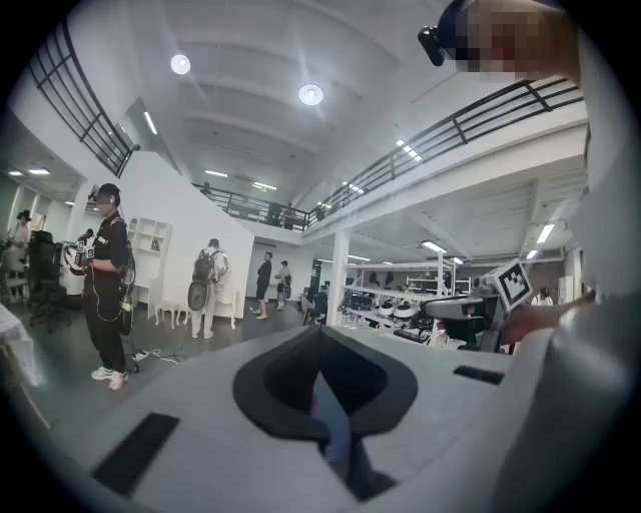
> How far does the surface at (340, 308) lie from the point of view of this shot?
3.03 m.
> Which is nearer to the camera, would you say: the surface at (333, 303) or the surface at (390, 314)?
The surface at (390, 314).
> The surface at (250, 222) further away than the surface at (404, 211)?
Yep.
